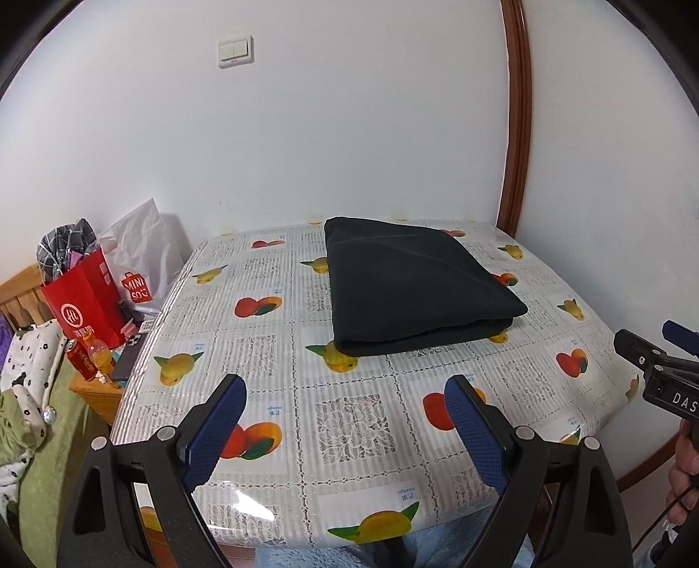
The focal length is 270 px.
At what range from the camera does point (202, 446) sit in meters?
0.070

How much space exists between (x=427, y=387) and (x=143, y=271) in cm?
66.5

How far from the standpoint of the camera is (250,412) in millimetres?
280

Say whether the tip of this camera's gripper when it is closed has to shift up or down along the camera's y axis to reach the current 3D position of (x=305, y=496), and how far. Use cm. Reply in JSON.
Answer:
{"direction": "down", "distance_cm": 15.3}

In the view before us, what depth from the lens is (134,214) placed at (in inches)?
18.22

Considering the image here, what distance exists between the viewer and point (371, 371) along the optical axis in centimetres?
32.9

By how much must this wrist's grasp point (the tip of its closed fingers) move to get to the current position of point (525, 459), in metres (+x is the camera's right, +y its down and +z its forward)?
(0.057, 0.015, -0.072)

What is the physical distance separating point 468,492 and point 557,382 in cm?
23.1

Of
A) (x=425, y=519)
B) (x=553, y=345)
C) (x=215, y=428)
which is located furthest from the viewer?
(x=553, y=345)

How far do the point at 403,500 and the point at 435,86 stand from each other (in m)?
0.794

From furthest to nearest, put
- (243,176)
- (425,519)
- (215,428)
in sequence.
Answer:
(243,176)
(425,519)
(215,428)

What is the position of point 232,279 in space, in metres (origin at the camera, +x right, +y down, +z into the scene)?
(-0.218, -0.042, 0.489)

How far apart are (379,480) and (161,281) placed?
0.656 metres

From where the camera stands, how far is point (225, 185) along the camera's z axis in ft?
1.862

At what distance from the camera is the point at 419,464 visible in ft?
0.759

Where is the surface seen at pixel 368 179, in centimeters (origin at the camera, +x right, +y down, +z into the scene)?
(6.2, -30.4, 61.7)

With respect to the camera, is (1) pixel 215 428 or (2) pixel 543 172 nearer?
(1) pixel 215 428

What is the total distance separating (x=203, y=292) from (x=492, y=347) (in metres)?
0.507

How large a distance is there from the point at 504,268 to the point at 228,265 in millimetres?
628

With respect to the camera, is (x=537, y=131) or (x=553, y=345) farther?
(x=537, y=131)

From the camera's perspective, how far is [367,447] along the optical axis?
25.0 cm

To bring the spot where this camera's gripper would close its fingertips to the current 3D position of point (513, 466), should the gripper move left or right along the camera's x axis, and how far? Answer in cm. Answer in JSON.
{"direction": "right", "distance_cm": 5.4}

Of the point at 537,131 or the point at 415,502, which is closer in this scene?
the point at 415,502

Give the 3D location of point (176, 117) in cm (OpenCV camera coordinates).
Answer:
(-39.7, -43.5, 42.7)

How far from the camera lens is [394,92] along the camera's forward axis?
485 mm

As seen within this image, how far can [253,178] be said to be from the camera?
572mm

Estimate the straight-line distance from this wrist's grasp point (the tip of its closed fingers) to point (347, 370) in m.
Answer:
0.207
